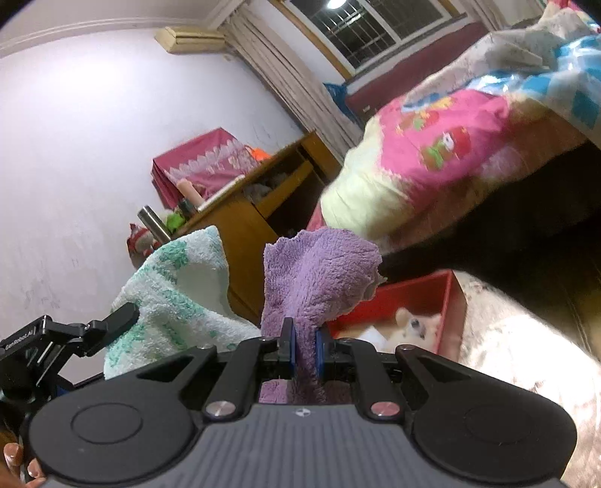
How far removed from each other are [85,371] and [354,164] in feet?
3.791

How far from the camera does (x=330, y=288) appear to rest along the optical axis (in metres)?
0.126

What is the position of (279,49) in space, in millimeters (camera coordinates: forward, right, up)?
(2310, -244, 2212)

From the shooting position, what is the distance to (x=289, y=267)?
149mm

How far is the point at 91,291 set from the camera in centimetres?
90.5

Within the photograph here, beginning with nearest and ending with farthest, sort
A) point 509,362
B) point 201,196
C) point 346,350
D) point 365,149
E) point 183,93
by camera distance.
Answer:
point 346,350 < point 509,362 < point 365,149 < point 201,196 < point 183,93

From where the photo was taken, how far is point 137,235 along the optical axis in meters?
1.071

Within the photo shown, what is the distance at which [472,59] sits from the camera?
0.392 meters

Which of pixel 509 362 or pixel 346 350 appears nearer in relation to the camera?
pixel 346 350

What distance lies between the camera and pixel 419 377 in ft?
0.223

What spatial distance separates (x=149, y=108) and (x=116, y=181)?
67.1 centimetres

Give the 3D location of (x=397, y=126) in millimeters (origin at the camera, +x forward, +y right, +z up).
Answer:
(526, 203, 288)

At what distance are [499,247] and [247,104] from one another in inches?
97.15

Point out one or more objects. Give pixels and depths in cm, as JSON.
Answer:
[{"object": "purple cloth", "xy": [316, 273], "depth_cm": 13.2}]

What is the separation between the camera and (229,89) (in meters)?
2.142

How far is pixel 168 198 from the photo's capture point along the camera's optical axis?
1.283 meters

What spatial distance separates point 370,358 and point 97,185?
4.776ft

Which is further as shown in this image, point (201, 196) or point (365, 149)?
point (201, 196)
